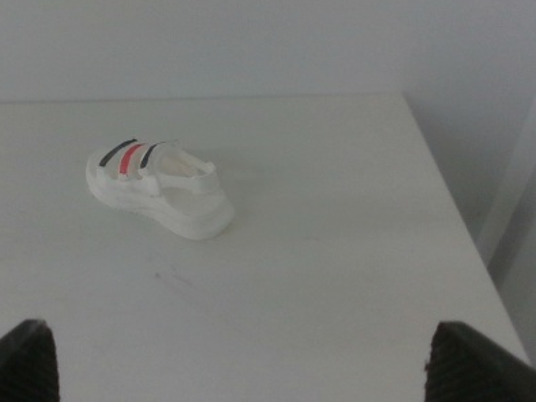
**Can you confirm whether the shoe at 161,187 is narrower than 28 mm? Return JSON.**
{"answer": false}

**Would the shoe at 161,187 need to be nudged right or left to be horizontally centred in the image? Return JSON.**
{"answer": "right"}

